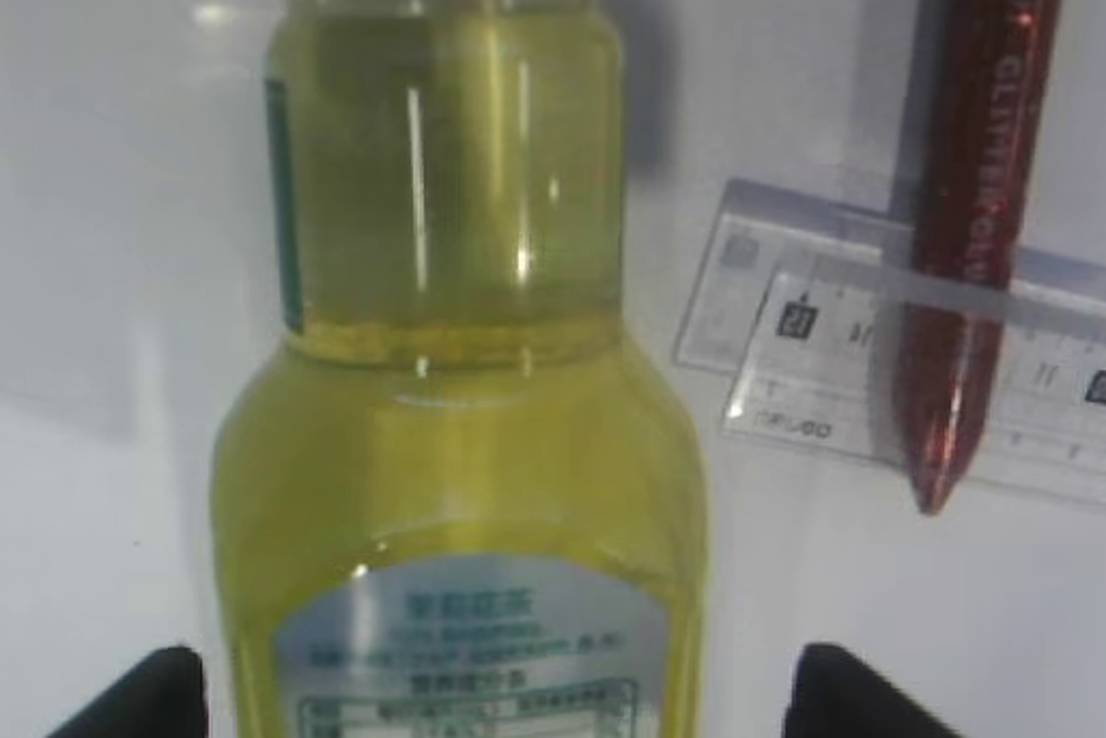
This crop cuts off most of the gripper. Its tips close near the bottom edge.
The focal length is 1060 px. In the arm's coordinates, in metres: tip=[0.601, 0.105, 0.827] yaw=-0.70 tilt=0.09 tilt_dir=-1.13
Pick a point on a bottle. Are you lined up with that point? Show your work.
Bottle: at (457, 495)
Going straight down, the gripper lands at: (498, 719)
Error right in the picture: about -0.005 m
Error up in the picture: about 0.028 m
Picture right, in the arm's axes = (cos(yaw), sin(yaw)) = (cos(-0.70), sin(-0.70)) = (0.765, -0.644)
Picture up, in the arm's axes = (-sin(yaw), cos(yaw)) = (0.644, 0.765)
Move = error right * picture right + error up * picture up = -0.005 * (0.765, -0.644) + 0.028 * (0.644, 0.765) = (0.014, 0.025) m
Target = tip + move = (0.601, 0.105) + (0.014, 0.025) = (0.615, 0.130) m
Distance to move = sqrt(0.014^2 + 0.025^2) = 0.029 m
Lined up (within 0.02 m)? 0.029 >= 0.02, so no
